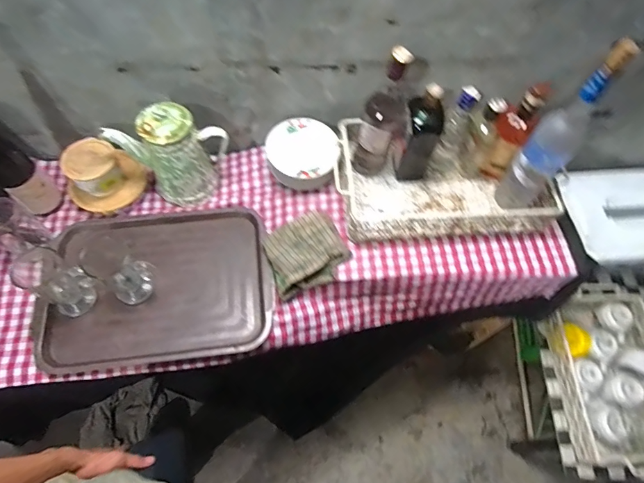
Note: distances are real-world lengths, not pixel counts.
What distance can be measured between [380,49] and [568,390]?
2.887ft

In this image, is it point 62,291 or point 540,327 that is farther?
point 540,327

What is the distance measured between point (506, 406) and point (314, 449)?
2.111 ft

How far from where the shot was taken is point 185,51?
0.686 metres

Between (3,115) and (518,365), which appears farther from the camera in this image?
(518,365)

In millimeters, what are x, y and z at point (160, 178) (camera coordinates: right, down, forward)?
(-310, -122, 795)

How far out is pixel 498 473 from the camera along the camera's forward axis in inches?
50.41

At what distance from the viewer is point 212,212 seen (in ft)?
2.784

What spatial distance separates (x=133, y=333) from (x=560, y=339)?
0.983m

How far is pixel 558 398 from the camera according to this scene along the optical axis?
3.313 ft

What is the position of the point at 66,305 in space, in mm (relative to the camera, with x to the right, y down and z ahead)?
(-446, 111, 722)

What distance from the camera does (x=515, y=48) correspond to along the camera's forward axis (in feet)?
2.514

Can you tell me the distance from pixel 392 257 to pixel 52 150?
2.379 ft

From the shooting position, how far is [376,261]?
2.614 ft

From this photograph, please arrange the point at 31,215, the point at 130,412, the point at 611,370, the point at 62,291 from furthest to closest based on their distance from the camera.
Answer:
the point at 130,412, the point at 611,370, the point at 31,215, the point at 62,291

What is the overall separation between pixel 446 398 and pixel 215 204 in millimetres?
977

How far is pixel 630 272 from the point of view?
3.736 feet

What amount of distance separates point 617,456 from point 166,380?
1198 millimetres

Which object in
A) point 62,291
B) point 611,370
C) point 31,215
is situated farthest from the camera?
point 611,370

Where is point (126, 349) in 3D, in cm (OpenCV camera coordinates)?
(-34.0, 18.8, 71.9)

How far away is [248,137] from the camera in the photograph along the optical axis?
2.950 feet

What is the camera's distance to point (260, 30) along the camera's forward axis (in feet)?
2.229

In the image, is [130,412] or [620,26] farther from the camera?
[130,412]
